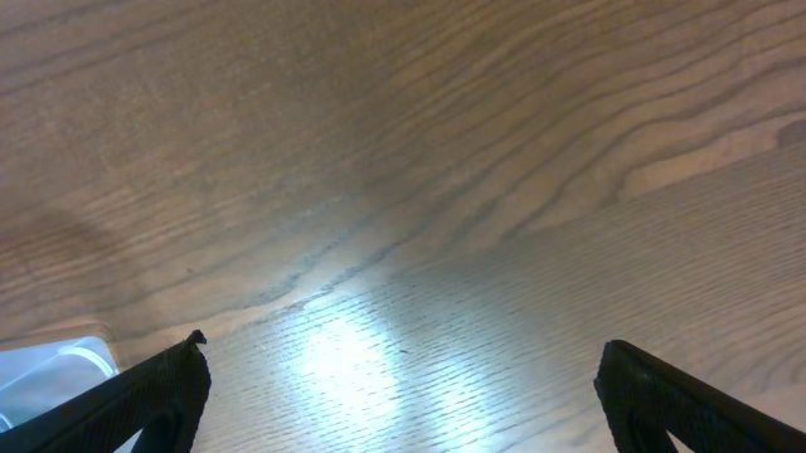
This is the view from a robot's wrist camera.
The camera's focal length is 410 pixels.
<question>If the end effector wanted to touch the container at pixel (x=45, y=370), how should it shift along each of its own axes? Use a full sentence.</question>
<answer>It's 26.2 cm to the left, 15.2 cm down and 15.4 cm forward.</answer>
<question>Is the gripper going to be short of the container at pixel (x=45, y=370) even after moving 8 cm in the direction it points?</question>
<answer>yes</answer>
